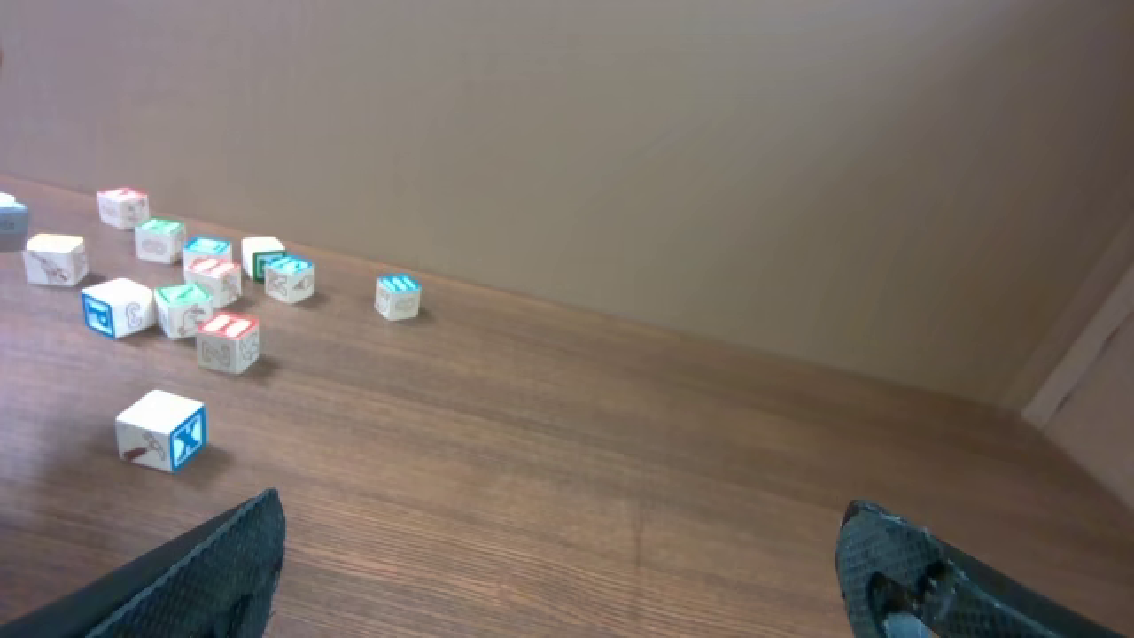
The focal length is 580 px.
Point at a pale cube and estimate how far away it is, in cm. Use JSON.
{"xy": [163, 424], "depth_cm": 30.4}
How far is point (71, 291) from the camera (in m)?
0.443
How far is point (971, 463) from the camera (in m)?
0.532
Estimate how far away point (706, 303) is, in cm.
64.0
